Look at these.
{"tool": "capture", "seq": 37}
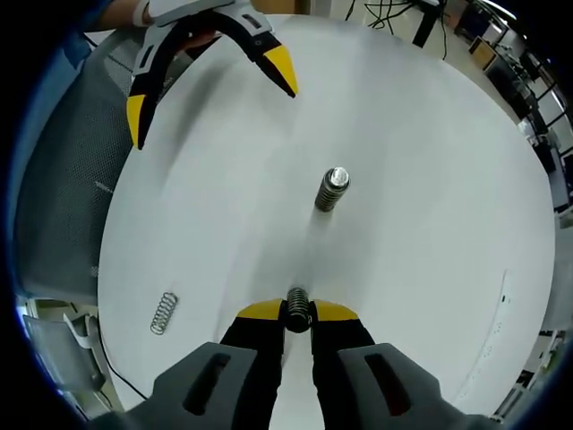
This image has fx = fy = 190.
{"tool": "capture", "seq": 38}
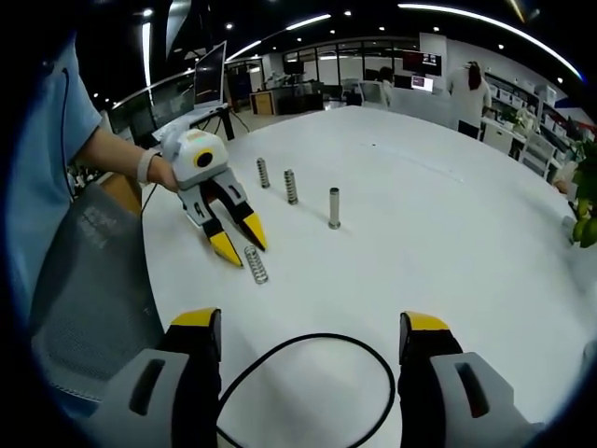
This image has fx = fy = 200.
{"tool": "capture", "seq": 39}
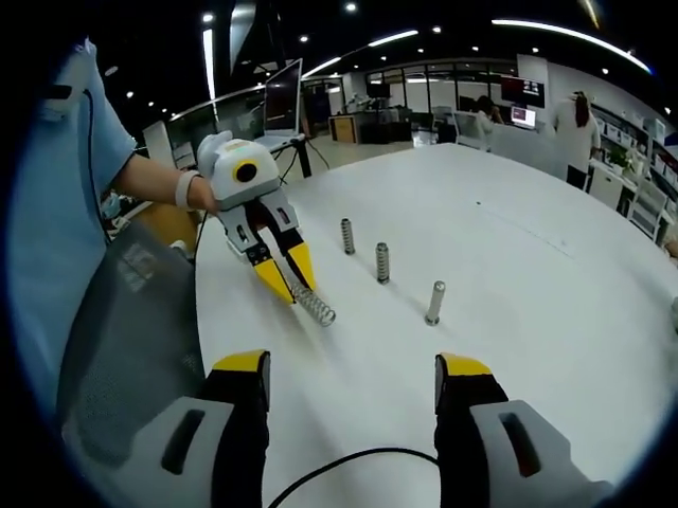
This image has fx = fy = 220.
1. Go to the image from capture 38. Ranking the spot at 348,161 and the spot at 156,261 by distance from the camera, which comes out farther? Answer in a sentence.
Of the two, the spot at 348,161 and the spot at 156,261, the farther is the spot at 348,161.
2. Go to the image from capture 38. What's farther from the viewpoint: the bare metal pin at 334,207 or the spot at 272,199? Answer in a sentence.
Between the bare metal pin at 334,207 and the spot at 272,199, the one lying at greater depth is the spot at 272,199.
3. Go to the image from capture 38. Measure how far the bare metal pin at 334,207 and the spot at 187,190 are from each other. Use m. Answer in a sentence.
The estimated distance from the spot at 187,190 to the bare metal pin at 334,207 is 0.199m.
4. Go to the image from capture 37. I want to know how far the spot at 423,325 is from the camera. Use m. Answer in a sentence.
The spot at 423,325 lies at roughly 0.135m from the camera.
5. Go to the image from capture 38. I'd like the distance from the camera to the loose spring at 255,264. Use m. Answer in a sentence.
In camera coordinates, the loose spring at 255,264 has a depth of 0.226m.
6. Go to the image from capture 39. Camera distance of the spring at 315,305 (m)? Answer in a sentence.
The spring at 315,305 appears at a camera distance of 0.191m.
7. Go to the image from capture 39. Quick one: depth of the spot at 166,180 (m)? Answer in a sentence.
The z-distance from the camera to the spot at 166,180 is 0.236m.
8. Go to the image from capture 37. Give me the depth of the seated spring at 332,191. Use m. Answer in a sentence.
The camera sees the seated spring at 332,191 at a depth of 0.103m.
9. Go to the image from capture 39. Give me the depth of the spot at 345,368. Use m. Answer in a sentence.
The z-distance from the camera to the spot at 345,368 is 0.207m.
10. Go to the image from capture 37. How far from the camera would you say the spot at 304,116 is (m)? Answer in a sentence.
The depth of the spot at 304,116 is 0.173m.
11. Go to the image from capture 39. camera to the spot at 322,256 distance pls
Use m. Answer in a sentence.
By my estimate, the spot at 322,256 is 0.356m from the camera.
